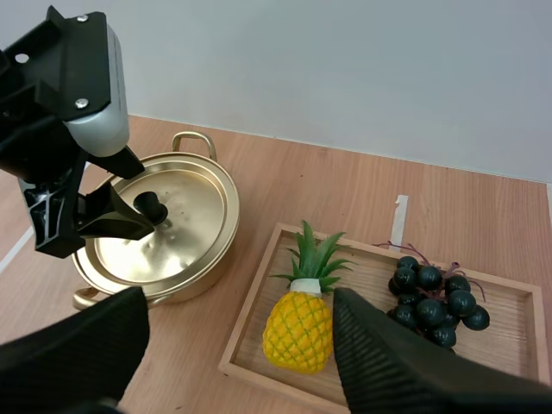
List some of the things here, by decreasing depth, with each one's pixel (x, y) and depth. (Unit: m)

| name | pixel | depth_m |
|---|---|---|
| gold metal pot | [178, 261] | 0.308 |
| wooden tray | [515, 341] | 0.296 |
| black grape bunch | [432, 302] | 0.270 |
| yellow toy pineapple | [297, 332] | 0.267 |

